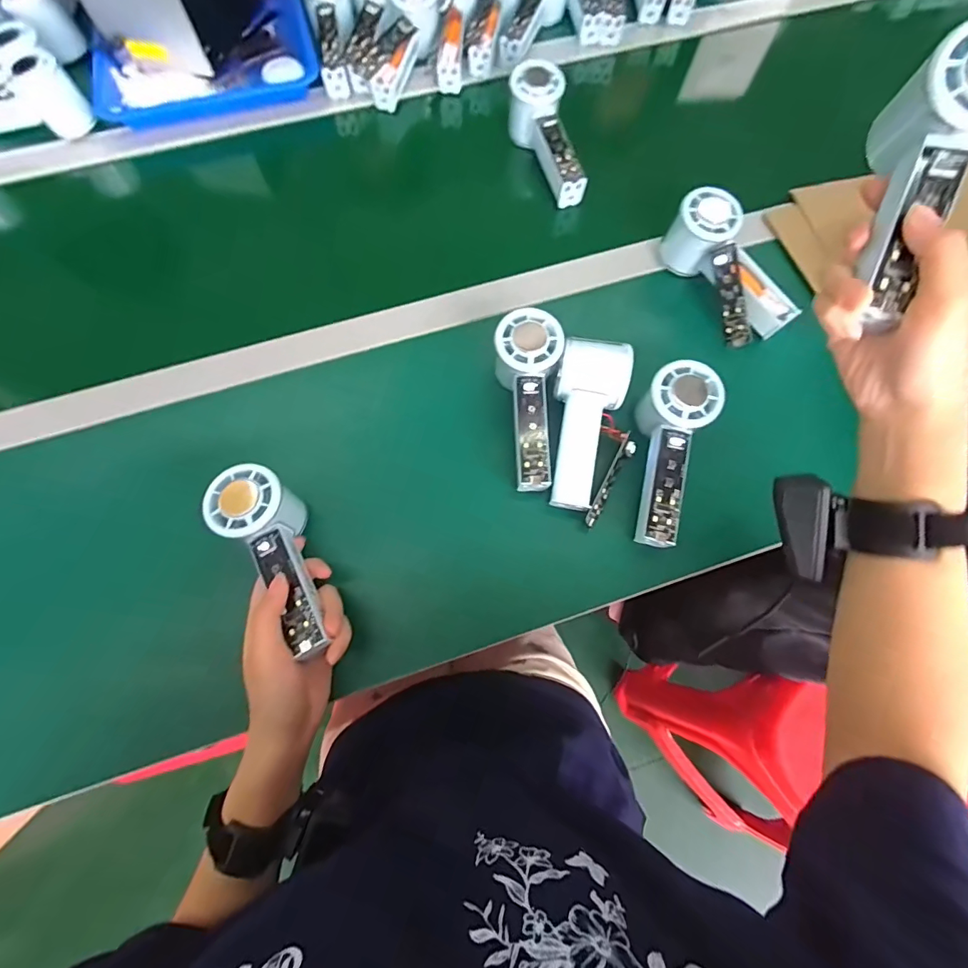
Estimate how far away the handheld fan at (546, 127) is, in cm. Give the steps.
Opposite edges: (528, 59), (560, 209)
Physical size: about 17.2 cm
Size in the image = sqrt((560 - 528)^2 + (209 - 59)^2) = 153 px
Focal length: about 450 px
Distance = focal length * physical size / size in the image = 450 * 17.2 / 153 = 50.6 cm
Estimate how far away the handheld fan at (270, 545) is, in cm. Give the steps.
Opposite edges: (216, 475), (328, 644)
Physical size: about 15.6 cm
Size in the image = sqrt((328 - 216)^2 + (644 - 475)^2) = 203 px
Distance = focal length * physical size / size in the image = 450 * 15.6 / 203 = 34.6 cm
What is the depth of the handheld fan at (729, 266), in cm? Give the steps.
Opposite edges: (687, 193), (769, 338)
Physical size: about 16.3 cm
Size in the image = sqrt((769 - 687)^2 + (338 - 193)^2) = 167 px
Distance = focal length * physical size / size in the image = 450 * 16.3 / 167 = 43.9 cm
